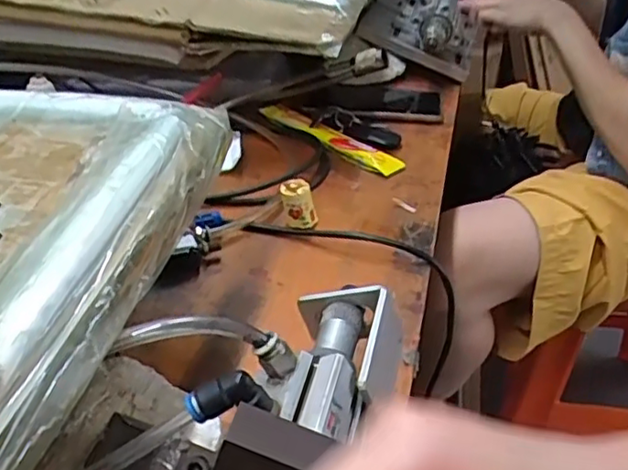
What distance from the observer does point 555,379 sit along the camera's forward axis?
1.087 meters

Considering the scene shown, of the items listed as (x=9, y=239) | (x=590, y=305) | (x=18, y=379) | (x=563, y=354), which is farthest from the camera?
(x=563, y=354)

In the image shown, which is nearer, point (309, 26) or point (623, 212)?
point (309, 26)

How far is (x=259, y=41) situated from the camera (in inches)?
24.75

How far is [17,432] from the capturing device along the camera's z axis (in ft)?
0.718

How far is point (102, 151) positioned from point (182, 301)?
14.8cm

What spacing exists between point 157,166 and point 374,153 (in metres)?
0.355

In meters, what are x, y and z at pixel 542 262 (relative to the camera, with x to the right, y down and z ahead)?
(0.263, 0.032, 0.738)

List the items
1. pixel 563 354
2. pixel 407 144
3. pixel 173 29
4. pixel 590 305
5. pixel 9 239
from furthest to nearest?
pixel 563 354 > pixel 590 305 > pixel 407 144 > pixel 173 29 > pixel 9 239

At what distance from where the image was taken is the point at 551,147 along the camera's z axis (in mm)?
1072

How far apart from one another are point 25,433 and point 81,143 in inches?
8.40

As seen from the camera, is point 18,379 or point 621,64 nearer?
point 18,379

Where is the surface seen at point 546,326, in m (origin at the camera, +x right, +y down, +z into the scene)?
(0.288, 0.114, 0.792)

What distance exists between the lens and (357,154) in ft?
2.203

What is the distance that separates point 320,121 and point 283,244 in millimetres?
235

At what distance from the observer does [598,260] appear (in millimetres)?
765

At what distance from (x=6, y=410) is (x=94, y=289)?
0.065m

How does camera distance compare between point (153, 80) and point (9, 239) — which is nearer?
point (9, 239)

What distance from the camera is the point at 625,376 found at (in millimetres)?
1481

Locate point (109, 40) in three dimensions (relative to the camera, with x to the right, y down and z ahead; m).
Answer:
(-0.225, -0.214, 0.704)

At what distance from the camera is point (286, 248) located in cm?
54.2

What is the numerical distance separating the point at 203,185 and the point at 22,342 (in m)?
0.159

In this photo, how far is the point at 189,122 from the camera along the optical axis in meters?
0.401
